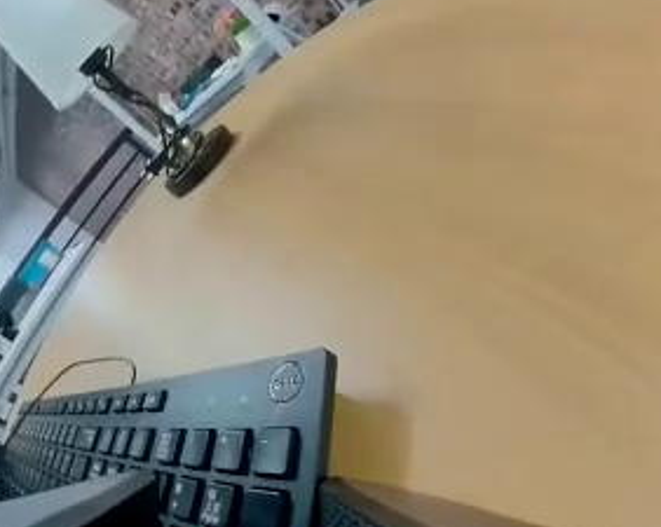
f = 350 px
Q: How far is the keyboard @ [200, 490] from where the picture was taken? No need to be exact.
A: It's about 9 cm away.
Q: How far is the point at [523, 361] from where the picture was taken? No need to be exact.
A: It's about 10 cm away.
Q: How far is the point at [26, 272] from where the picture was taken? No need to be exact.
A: It's about 140 cm away.
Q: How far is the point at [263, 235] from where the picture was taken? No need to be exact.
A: It's about 24 cm away.
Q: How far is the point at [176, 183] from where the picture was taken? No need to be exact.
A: It's about 46 cm away.
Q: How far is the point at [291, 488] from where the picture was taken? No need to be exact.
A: It's about 9 cm away.
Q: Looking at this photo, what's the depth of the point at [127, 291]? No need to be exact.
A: It's roughly 38 cm from the lens.
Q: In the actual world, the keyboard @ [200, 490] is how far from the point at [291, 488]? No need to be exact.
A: 3 cm or so.
